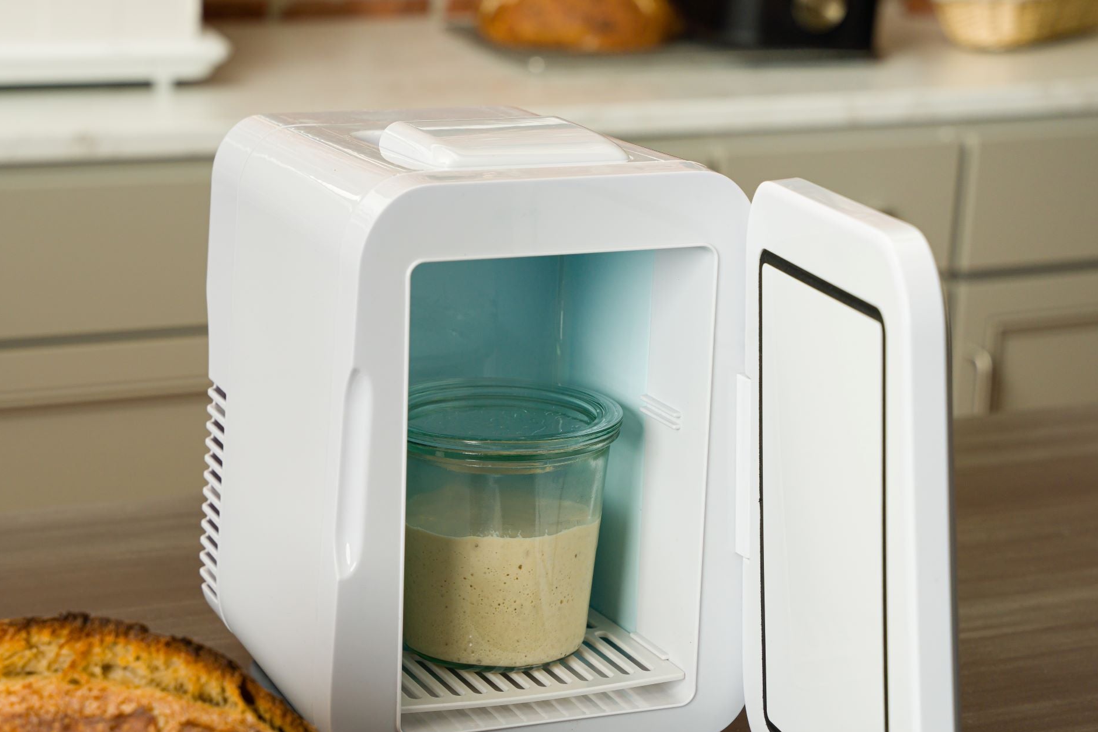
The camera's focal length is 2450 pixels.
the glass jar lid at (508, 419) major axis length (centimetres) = 10.7
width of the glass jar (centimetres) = 9.2
